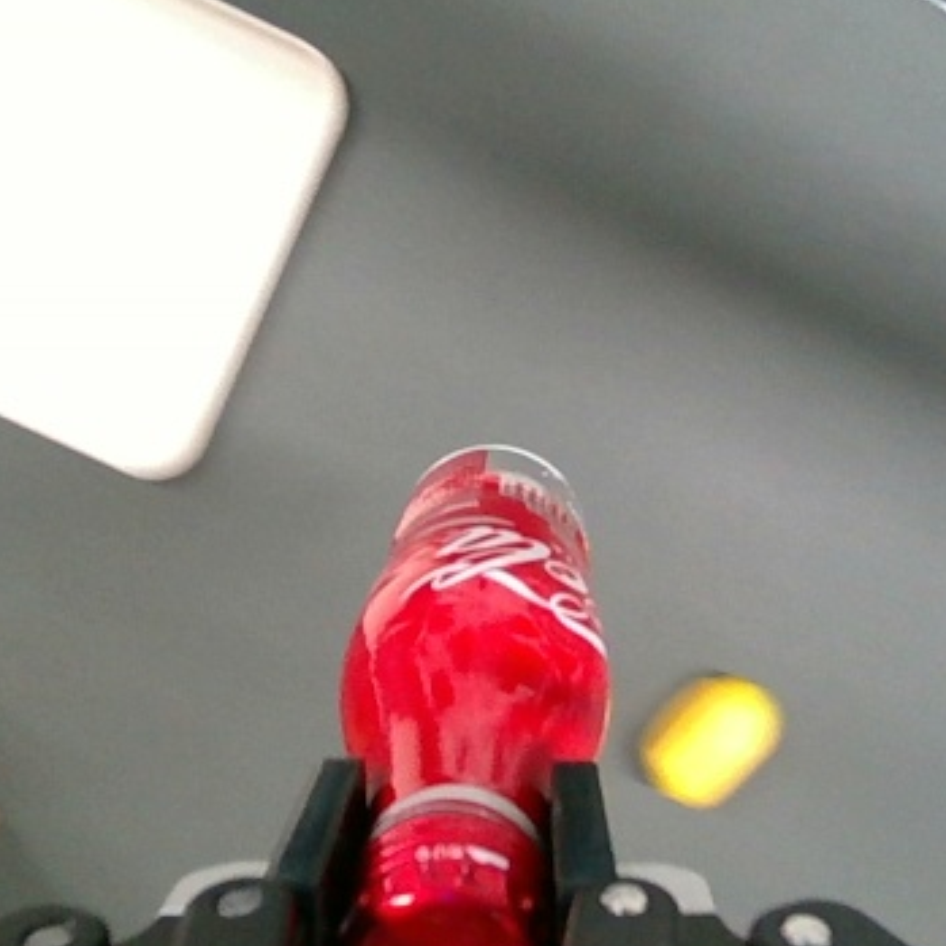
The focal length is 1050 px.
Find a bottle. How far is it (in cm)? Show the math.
Position in the image: (475, 638)
Endpoints: (356, 757), (594, 757)
Size in pixels = 594 − 356 = 238 px
Actual size ≈ 3.4 cm
Distance = focal length × actual size ÷ size in pixels = 1050 × 3.4 ÷ 238 = 15.0 cm
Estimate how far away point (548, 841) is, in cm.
13.0
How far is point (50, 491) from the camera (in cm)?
62.0
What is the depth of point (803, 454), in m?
0.63
